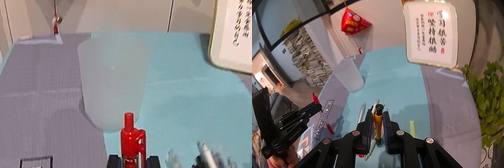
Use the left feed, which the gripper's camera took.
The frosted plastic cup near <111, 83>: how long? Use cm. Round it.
12
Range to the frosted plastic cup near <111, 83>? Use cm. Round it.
22
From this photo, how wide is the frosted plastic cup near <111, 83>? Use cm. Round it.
7
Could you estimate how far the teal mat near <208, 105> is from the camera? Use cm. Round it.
32
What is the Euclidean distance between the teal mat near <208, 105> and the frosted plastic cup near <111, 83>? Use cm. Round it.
17
